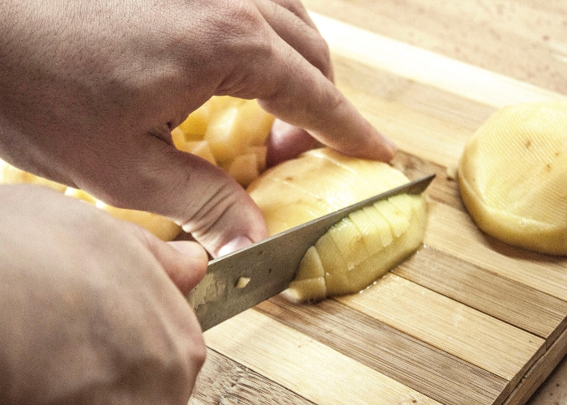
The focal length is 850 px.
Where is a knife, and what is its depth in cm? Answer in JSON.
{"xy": [269, 264], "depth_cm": 27.9}
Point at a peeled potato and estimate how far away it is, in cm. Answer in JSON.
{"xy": [351, 234], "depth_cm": 29.7}
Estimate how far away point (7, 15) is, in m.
0.24
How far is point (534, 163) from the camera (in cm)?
31.3
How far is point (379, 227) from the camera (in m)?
0.30
